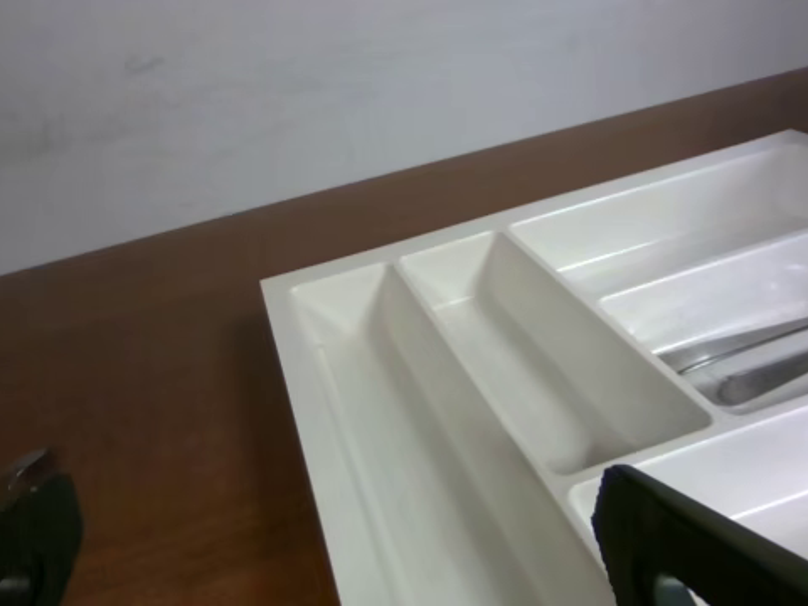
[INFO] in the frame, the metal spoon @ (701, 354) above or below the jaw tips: above
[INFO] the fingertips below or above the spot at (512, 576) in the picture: above
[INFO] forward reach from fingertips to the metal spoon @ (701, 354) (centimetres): 20
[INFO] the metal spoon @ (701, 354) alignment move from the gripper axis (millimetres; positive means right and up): (210, -94)
